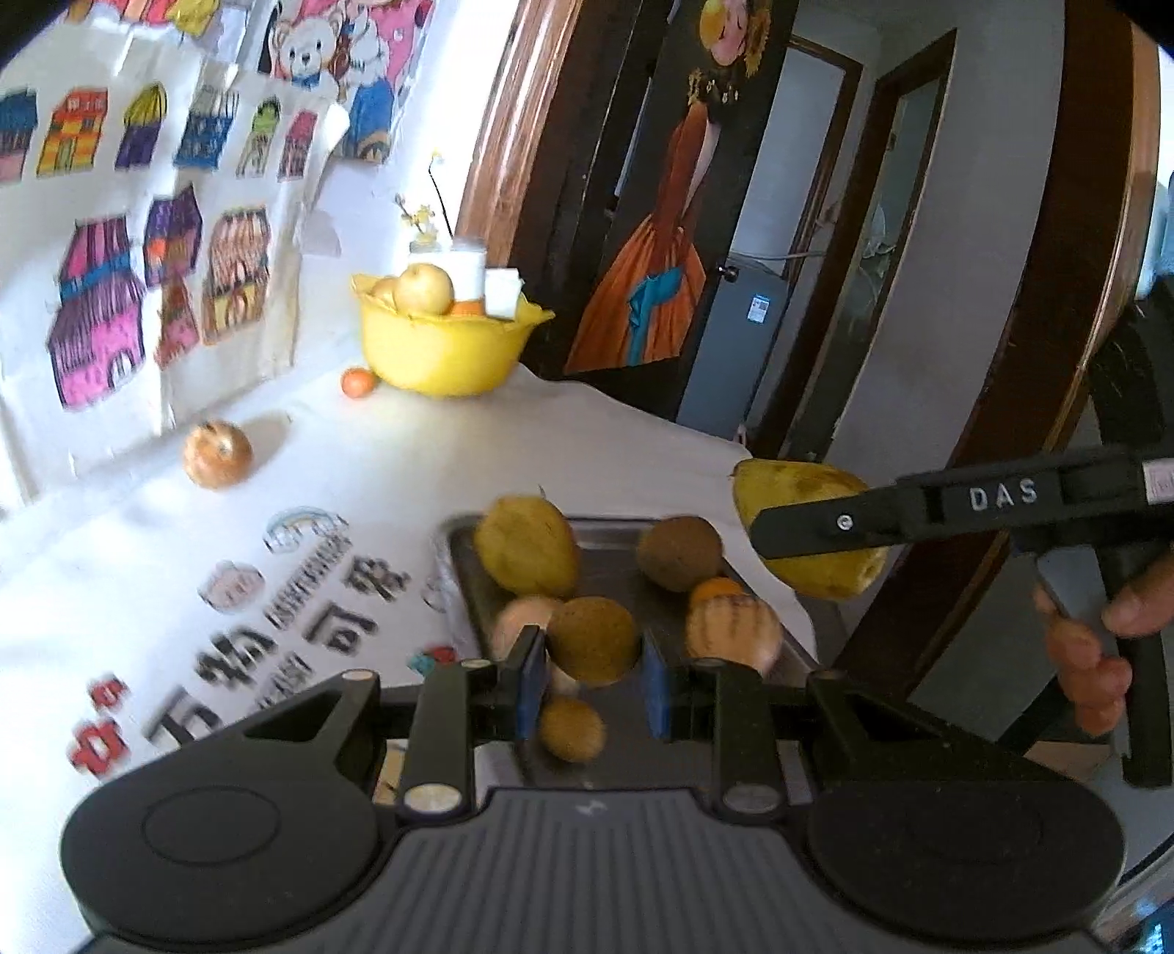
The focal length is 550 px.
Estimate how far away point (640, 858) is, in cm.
4.9
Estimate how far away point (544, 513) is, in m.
0.308
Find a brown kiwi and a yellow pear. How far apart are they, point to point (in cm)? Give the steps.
Brown kiwi: pixel (591, 635), depth: about 14.1 cm
Yellow pear: pixel (525, 545), depth: about 29.7 cm
Offset in the image plane: about 3.8 cm
Depth offset = 29.7 - 14.1 = 15.6 cm
Distance = sqrt(offset in the image plane^2 + depth offset^2) = sqrt(3.8^2 + 15.6^2) = 16.1 cm
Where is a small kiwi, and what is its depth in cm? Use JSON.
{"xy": [571, 729], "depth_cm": 22.1}
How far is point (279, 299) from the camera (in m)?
0.401
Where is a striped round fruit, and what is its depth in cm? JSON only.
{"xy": [734, 632], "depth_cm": 27.3}
